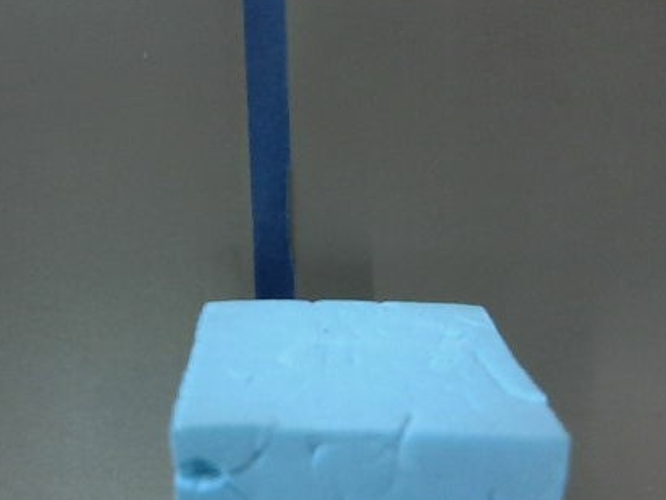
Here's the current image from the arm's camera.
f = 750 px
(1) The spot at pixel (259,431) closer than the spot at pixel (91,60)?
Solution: yes
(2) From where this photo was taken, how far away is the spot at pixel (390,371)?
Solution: roughly 133 mm
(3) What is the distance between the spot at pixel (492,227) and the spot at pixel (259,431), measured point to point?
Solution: roughly 96 mm
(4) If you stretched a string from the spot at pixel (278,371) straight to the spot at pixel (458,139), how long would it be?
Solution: roughly 83 mm
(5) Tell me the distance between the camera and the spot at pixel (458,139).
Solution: roughly 185 mm
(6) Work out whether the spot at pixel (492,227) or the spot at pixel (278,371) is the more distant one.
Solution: the spot at pixel (492,227)
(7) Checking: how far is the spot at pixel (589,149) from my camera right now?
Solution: roughly 185 mm
